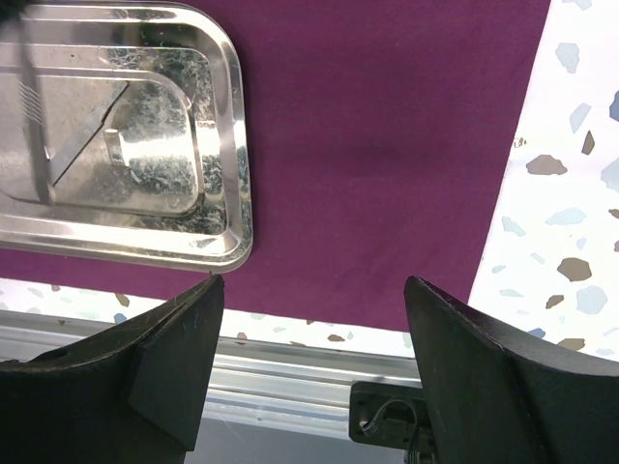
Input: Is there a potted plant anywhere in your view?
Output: No, there isn't.
Input: Check whether the tray at (x=145, y=150) sits less than 3.3 in away from the jaw tips. True or false?
Output: False
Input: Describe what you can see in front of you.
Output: A shiny metal tray sits at the upper left on a dark purple cloth, with a slim metal tool in it and another blurry tool-like object above it. The cloth lies on a white surface with blue, grey and brown speckles. Two black gripper fingers reach in from the bottom, and a metal rail runs along the near edge of the surface.
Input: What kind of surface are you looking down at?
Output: It is a white surface with a speckled, terrazzo-like pattern, partly covered by a plain dark purple cloth or mat.
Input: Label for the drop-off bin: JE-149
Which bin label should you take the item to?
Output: JE-149
